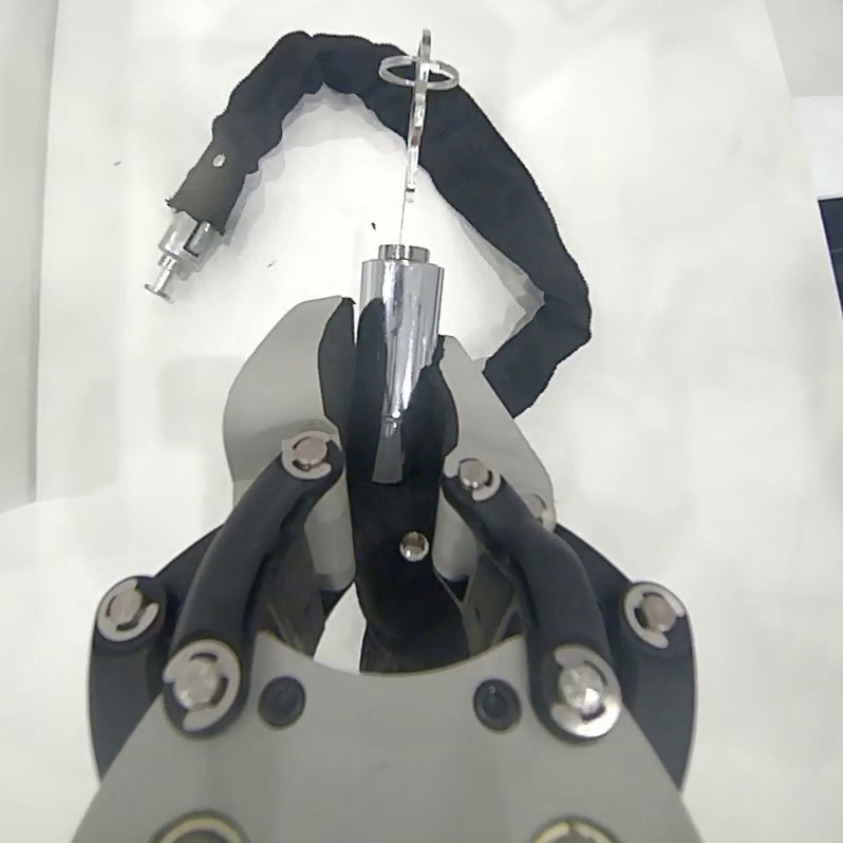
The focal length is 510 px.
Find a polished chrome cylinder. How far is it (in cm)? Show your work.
Location: (401, 278)
Opposite edges: (385, 482), (404, 246)
Apparent size = √((404 - 385)² + (482 - 246)²) = 237 px
Real size ≈ 5.1 cm
Distance from the camera = focal length × real size / apparent size = 510 × 5.1 / 237 = 11.0 cm
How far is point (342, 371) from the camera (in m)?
0.106
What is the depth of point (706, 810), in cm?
21.1
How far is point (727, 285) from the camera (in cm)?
23.9
